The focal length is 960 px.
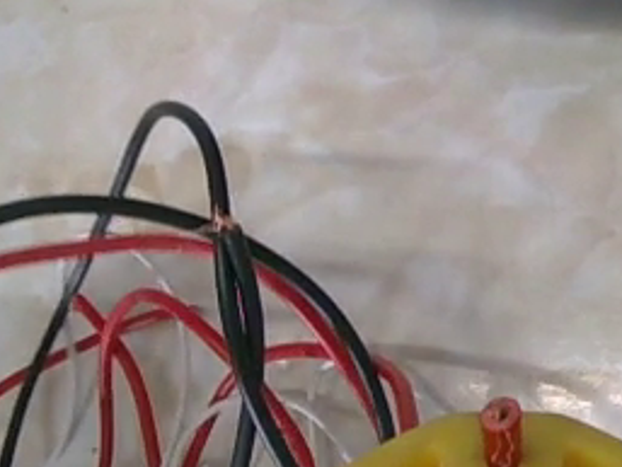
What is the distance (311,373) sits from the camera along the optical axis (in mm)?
236

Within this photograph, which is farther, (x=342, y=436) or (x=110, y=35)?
(x=110, y=35)

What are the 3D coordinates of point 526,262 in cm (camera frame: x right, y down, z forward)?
(4.9, 0.7, 21.3)

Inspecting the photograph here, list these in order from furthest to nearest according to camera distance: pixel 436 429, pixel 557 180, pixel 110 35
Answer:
pixel 110 35 > pixel 557 180 > pixel 436 429

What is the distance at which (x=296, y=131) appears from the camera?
0.250 meters

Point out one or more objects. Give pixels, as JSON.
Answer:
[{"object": "red strand", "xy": [502, 429]}]

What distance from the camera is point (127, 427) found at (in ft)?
0.858

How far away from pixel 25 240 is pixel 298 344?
3.97 inches

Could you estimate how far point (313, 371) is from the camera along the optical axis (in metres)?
0.236

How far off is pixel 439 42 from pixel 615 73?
46 mm

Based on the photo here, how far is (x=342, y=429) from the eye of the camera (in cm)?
22.9

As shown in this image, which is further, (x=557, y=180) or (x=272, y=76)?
(x=272, y=76)

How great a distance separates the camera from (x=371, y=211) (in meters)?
0.236

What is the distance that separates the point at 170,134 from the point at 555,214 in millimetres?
113

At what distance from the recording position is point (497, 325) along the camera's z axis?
0.215 m

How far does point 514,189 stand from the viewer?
0.218 meters

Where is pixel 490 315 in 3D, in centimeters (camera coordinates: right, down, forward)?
(4.1, 1.9, 21.6)

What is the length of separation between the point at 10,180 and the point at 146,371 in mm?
78
